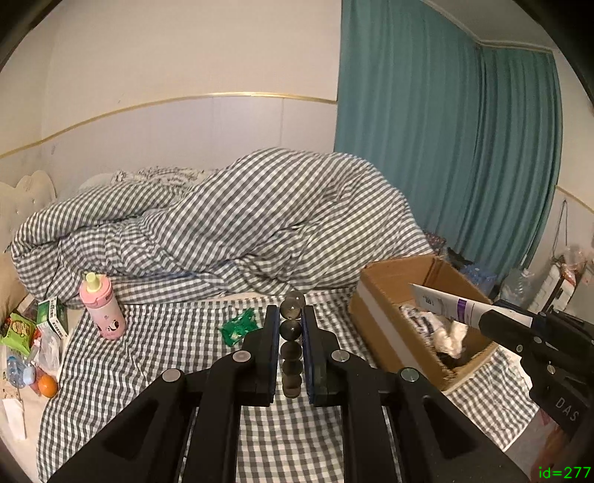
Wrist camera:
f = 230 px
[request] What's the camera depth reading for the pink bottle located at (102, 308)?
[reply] ~35 cm
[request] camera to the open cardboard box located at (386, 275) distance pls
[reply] ~45 cm
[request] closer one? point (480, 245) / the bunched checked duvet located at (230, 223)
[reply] The bunched checked duvet located at (230, 223)
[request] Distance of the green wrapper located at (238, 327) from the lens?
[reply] ~44 cm
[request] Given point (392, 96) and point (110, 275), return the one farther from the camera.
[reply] Point (392, 96)
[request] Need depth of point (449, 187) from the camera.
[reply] ~165 cm
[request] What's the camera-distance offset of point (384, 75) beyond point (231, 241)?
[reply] ~57 cm
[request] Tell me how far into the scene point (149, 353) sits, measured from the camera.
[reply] ~37 cm
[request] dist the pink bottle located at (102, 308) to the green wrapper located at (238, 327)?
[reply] ~30 cm
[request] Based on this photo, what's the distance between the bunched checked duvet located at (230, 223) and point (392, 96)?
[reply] ~149 cm
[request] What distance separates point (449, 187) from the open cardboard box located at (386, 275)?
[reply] ~186 cm
